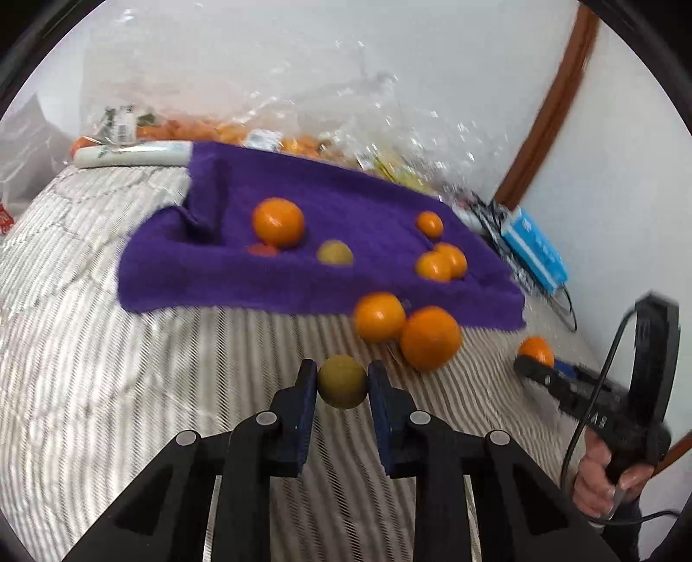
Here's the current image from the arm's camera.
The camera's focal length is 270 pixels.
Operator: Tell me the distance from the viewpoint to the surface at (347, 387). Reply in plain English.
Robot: The surface at (347, 387) appears at a camera distance of 0.105 m.
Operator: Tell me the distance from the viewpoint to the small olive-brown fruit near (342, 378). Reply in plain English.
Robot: The small olive-brown fruit near (342, 378) appears at a camera distance of 0.107 m.
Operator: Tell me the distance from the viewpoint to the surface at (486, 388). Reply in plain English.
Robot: The surface at (486, 388) appears at a camera distance of 0.187 m.
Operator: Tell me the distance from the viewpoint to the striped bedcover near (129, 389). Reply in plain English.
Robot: The striped bedcover near (129, 389) appears at a camera distance of 0.099 m.
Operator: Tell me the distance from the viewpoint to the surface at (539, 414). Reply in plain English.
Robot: The surface at (539, 414) appears at a camera distance of 0.185 m.
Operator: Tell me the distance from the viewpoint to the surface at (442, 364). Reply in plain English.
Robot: The surface at (442, 364) appears at a camera distance of 0.165 m.
